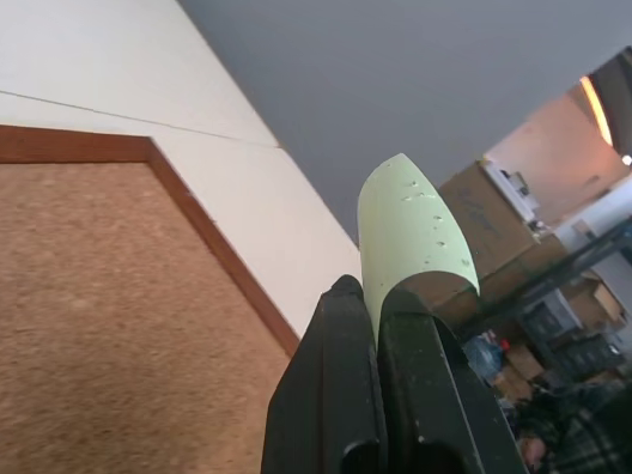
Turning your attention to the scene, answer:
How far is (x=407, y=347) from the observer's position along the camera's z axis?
0.066 meters

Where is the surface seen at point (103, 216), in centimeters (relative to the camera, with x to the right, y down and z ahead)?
(-9.2, -0.9, 20.5)

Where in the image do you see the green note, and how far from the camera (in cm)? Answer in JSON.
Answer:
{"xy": [411, 231], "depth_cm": 9.1}

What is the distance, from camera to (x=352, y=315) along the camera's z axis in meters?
0.074

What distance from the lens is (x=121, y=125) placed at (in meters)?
0.292

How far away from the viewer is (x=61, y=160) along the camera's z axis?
0.668ft

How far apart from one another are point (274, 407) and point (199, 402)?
0.129 m

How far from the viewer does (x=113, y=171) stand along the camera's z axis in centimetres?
23.1

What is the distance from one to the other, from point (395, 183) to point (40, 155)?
15.8 centimetres

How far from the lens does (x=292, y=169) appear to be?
20.37 inches

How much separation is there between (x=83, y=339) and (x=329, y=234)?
339 millimetres

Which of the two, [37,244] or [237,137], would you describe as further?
[237,137]

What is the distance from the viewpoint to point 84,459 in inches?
5.17

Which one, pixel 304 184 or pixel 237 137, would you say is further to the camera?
pixel 304 184

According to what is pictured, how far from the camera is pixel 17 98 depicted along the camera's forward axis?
22.9 cm

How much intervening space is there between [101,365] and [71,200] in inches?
3.01

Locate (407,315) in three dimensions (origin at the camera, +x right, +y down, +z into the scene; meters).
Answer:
(0.014, 0.012, 0.073)

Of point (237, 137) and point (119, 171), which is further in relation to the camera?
point (237, 137)
